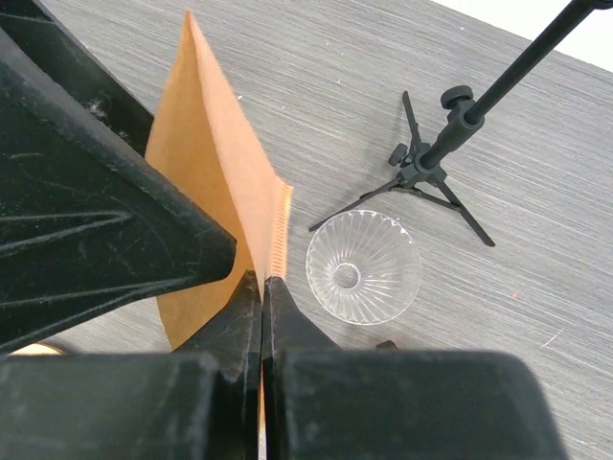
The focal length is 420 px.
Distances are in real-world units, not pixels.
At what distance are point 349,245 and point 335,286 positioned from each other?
43 millimetres

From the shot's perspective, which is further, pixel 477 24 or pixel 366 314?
pixel 477 24

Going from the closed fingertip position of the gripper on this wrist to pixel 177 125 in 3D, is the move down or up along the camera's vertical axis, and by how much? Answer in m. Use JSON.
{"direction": "up", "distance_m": 0.052}

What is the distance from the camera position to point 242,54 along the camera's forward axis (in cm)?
46.7

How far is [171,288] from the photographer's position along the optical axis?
0.348 feet

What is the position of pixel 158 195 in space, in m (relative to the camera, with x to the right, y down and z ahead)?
(-0.033, -0.008, 0.089)

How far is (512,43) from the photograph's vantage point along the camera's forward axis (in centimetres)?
50.2

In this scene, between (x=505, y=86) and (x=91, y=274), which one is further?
(x=505, y=86)

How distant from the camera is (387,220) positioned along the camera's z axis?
362mm

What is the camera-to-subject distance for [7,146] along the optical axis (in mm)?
67

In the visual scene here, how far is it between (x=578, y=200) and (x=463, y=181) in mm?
125

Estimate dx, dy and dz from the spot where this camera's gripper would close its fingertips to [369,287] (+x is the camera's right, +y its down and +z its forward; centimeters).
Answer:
(7.8, 3.9, 27.5)

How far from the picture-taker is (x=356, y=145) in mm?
456

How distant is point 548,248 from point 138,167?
467 millimetres

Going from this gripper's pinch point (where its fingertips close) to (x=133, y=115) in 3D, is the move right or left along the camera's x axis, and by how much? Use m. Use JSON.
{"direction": "left", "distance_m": 0.046}

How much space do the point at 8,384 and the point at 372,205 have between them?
1.395ft

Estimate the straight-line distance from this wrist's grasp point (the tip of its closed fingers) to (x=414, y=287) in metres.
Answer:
0.23

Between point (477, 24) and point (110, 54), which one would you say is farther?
point (477, 24)

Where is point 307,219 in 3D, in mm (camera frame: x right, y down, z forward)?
(1, -10, 434)

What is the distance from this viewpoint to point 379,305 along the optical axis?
16.43 inches

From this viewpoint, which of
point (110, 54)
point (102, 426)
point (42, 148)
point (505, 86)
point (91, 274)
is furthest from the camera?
point (110, 54)

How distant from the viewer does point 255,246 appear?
0.437 ft

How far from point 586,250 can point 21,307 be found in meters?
0.51

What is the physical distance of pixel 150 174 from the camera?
0.284 ft

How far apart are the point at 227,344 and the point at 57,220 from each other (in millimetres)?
43

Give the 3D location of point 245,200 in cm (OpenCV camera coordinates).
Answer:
(-2.0, -0.9, 13.4)

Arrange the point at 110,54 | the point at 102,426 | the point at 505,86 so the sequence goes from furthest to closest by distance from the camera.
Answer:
the point at 110,54 > the point at 505,86 > the point at 102,426
